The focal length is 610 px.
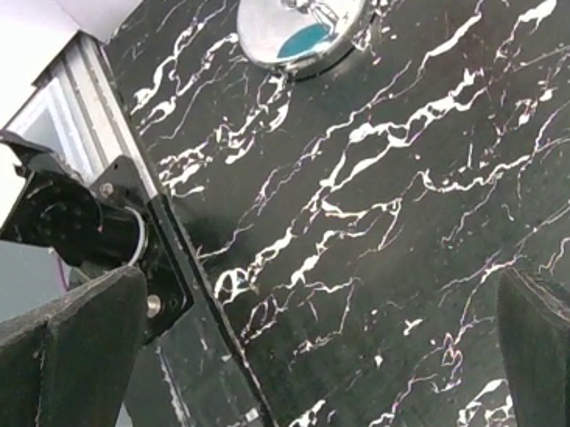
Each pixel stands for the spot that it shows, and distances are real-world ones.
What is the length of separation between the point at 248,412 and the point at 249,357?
4.1 cm

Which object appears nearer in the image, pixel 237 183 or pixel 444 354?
pixel 444 354

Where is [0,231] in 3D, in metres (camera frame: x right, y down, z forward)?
(-0.209, 0.013, 0.478)

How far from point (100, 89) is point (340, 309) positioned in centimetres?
42.2

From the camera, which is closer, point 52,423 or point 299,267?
point 52,423

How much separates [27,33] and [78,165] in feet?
0.580

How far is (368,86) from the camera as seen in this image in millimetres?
495

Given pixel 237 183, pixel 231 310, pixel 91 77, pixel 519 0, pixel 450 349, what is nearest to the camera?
pixel 450 349

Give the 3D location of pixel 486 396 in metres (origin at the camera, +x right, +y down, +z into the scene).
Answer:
(0.127, 0.116, 0.375)

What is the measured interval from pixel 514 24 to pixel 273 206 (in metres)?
0.239

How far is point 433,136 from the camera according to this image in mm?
447

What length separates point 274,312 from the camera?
0.490 metres

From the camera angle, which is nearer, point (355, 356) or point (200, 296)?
point (355, 356)

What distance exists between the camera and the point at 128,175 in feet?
2.101

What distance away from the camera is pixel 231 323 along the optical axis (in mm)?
513

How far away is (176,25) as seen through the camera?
668 millimetres

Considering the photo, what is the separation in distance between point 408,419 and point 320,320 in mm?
101

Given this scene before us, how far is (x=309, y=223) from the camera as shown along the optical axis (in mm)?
494

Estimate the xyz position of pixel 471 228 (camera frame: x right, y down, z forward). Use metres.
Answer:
(0.128, 0.010, 0.411)

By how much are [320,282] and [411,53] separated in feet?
0.639

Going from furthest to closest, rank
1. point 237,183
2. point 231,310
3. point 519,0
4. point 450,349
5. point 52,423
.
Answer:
point 237,183
point 231,310
point 519,0
point 450,349
point 52,423

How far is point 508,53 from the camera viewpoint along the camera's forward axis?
428mm

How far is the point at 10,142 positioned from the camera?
1.623 ft
